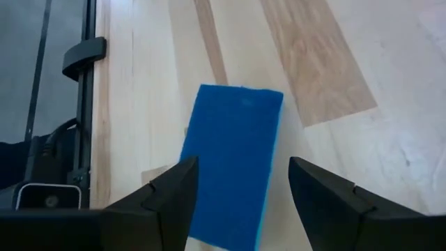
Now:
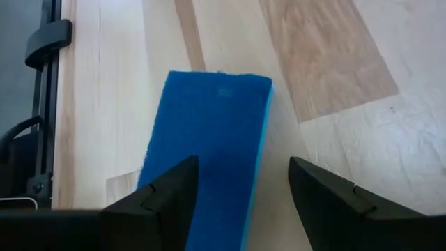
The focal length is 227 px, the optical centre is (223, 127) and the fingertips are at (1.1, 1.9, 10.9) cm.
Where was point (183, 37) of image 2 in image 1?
[208, 57]
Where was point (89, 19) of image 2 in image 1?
[122, 38]
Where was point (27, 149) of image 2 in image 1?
[69, 147]
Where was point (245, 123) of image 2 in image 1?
[263, 127]
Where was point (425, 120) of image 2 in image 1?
[396, 126]
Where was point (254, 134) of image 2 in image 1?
[269, 136]
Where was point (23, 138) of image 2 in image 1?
[67, 137]
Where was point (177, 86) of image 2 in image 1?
[207, 97]
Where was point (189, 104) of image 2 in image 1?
[218, 111]
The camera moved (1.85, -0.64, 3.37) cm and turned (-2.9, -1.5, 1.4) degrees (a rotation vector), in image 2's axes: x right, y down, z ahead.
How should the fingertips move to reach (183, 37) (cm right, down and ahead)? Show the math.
Same point in image 1: (208, 57)
Lens distortion: small
Corrected for the turn = (208, 57) rotated by (2.9, 1.5, -1.4) degrees = (212, 45)
Disparity in x = 212 − 183 = 29 px
Pixels from centre = 212 − 223 = -11 px
Depth = (focal length × move right − pixels from centre × move ahead) ÷ disparity = (227 × 1.85 − (-11) × 3.37) ÷ 29 = (419.95 − (-37.07)) ÷ 29 = 457.02 ÷ 29 = 15.8 cm
Right of the camera = (x − centre x) × depth ÷ focal length = (183 − 223) × 15.8 ÷ 227 = -2.8 cm
Down from the camera = (y − centre y) × depth ÷ focal length = (37 − 127) × 15.8 ÷ 227 = -6.3 cm
From the fingertips = (right, down, depth) − fingertips = (-2.8, -6.3, 15.8) − (1.1, 1.9, 10.9) = (-3.9, -8.2, 4.9) cm
If I closed now, would that point be between the fingertips? no
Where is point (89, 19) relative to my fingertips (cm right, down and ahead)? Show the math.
Same point in image 1: (122, 38)
Lens distortion: small
Corrected for the turn = (122, 38) rotated by (2.9, 1.5, -1.4) degrees = (125, 28)
Disparity in x = 125 − 89 = 36 px
Pixels from centre = 125 − 223 = -98 px
Depth = (focal length × move right − pixels from centre × move ahead) ÷ disparity = (227 × 1.85 − (-98) × 3.37) ÷ 36 = (419.95 − (-330.26)) ÷ 36 = 750.21 ÷ 36 = 20.8 cm
Right of the camera ≈ -12.4 cm
Down from the camera ≈ -10.0 cm
From the fingertips = (right, down, depth) − fingertips = (-12.4, -10.0, 20.8) − (1.1, 1.9, 10.9) = (-13.5, -11.9, 9.9) cm
If I closed now, would that point be between the fingertips? no
